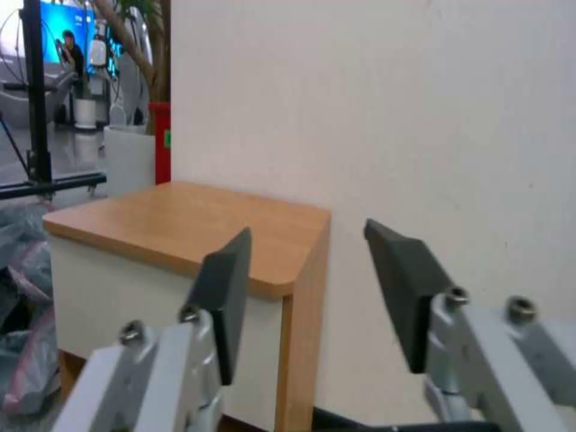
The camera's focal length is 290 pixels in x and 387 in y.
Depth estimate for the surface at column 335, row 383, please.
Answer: 28.0 in
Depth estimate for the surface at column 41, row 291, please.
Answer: 32.2 in
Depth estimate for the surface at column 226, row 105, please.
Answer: 26.4 in
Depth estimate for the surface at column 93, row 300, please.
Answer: 16.8 in
